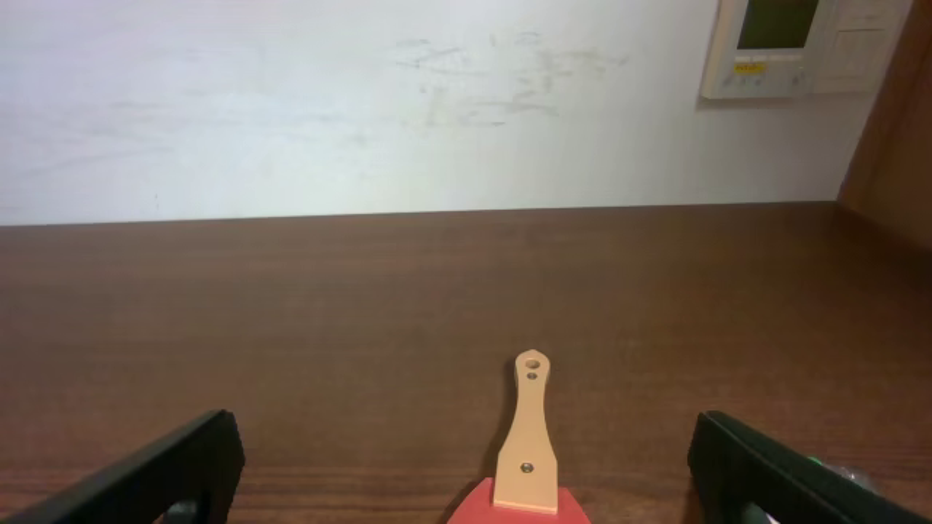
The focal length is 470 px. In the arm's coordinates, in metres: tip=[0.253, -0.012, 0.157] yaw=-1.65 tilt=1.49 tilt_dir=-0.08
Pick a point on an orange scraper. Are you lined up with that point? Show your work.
Orange scraper: at (519, 497)
Going straight down, the gripper lands: below the picture
Gap right in the picture ≈ 0.030 m
Gap up in the picture ≈ 0.094 m
Picture right, in the arm's axes = (cos(yaw), sin(yaw)) = (cos(-1.65), sin(-1.65)) = (-0.079, -0.997)
Picture up, in the arm's axes = (-sin(yaw), cos(yaw)) = (0.997, -0.079)
Move = gap right · picture right + gap up · picture up = 0.030 · (-0.079, -0.997) + 0.094 · (0.997, -0.079) = (0.091, -0.037) m
Goal = tip + move = (0.253, -0.012) + (0.091, -0.037) = (0.344, -0.049) m
Distance to move = √(0.091² + (-0.037)²) = 0.098 m
Lined up (within 0.02 m)? 0.098 ≥ 0.02, so no
